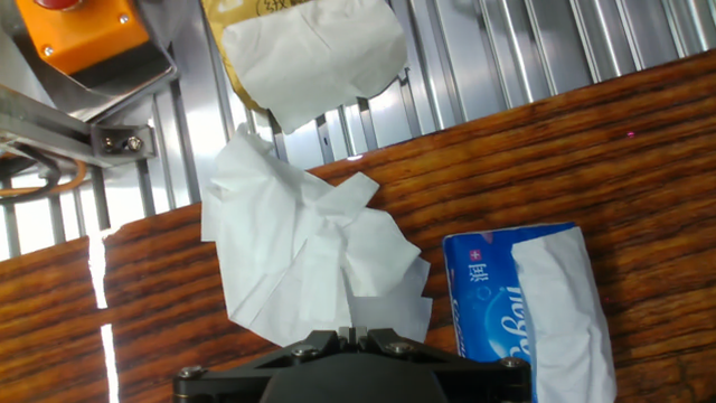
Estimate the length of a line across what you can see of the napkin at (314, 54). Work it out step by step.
Physical size ≈ 12.7 cm
Opposite edges: (244, 85), (396, 19)
Size in pixels = sqrt((396 - 244)^2 + (85 - 19)^2) = 166 px
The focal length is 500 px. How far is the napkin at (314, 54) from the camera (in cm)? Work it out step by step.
Depth = focal length * physical size / size in pixels = 500 * 12.7 / 166 = 38.3 cm
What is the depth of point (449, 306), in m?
0.416
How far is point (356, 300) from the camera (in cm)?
39.0
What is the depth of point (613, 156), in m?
0.428
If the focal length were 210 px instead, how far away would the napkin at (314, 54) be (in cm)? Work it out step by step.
Depth = focal length * physical size / size in pixels = 210 * 12.7 / 166 = 16.1 cm
